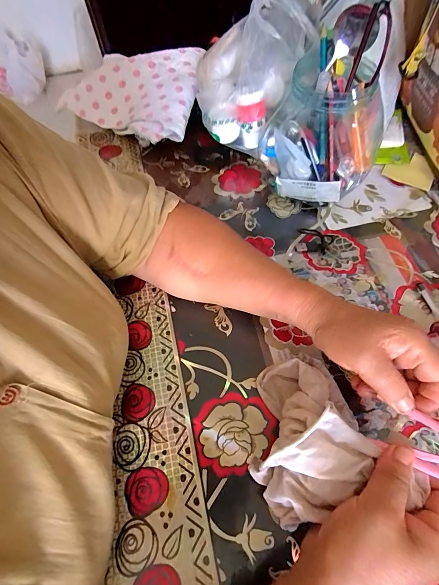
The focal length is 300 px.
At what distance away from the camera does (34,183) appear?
226mm

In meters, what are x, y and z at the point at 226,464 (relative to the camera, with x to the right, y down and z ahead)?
(0.007, 0.155, 0.258)

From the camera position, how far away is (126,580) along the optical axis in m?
0.22

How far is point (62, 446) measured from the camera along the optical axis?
196 millimetres

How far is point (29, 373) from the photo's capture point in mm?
194

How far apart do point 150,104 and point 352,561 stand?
0.57m

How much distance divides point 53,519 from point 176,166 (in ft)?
1.49

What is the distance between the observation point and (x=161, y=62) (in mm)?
503

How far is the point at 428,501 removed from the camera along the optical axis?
0.18m

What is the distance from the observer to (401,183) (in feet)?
1.44

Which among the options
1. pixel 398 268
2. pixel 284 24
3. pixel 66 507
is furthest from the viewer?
pixel 284 24

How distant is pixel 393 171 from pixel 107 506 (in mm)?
531

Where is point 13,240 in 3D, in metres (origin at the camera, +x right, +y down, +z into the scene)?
(-0.134, -0.032, 0.206)

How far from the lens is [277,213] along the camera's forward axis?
1.402ft

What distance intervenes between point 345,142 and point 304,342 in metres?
0.24

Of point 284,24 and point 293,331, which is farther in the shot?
point 284,24

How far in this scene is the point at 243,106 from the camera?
16.13 inches

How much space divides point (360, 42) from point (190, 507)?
17.98 inches

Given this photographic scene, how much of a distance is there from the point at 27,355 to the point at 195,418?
15.6 cm

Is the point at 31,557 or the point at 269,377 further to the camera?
the point at 269,377

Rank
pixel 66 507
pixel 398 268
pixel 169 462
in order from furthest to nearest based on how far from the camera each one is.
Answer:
pixel 398 268 > pixel 169 462 > pixel 66 507

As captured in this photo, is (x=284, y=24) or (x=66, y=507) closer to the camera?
(x=66, y=507)

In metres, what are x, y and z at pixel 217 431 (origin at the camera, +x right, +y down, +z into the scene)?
(-0.001, 0.133, 0.274)
